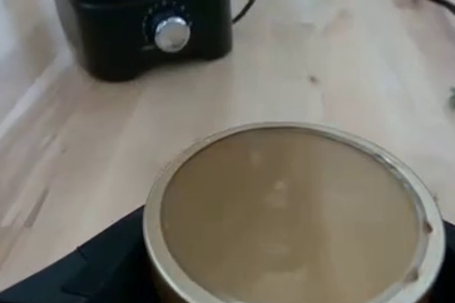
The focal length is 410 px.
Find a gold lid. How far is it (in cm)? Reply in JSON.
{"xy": [287, 222], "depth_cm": 10.8}
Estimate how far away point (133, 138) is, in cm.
26.6
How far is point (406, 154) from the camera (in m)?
0.257
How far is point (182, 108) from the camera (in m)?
0.290
